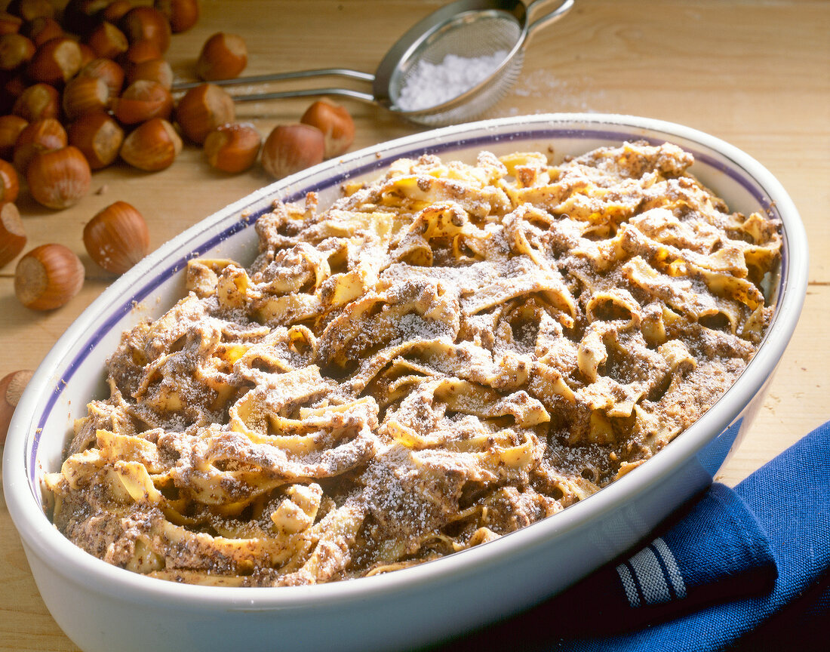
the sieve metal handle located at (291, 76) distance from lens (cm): 45.3
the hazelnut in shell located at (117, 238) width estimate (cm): 2.0
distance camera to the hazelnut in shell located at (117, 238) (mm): 372
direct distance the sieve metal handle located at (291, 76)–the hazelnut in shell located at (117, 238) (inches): 4.4
